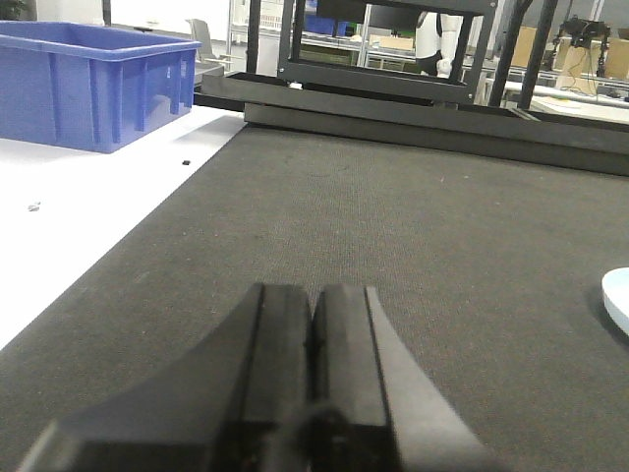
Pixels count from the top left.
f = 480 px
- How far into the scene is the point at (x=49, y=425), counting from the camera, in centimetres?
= 34.0
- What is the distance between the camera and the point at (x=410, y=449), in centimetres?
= 6.4
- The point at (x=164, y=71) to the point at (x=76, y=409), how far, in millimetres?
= 687
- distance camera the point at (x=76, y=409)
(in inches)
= 12.8
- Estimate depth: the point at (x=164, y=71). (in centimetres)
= 88.2
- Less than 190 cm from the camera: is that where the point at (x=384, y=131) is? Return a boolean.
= true
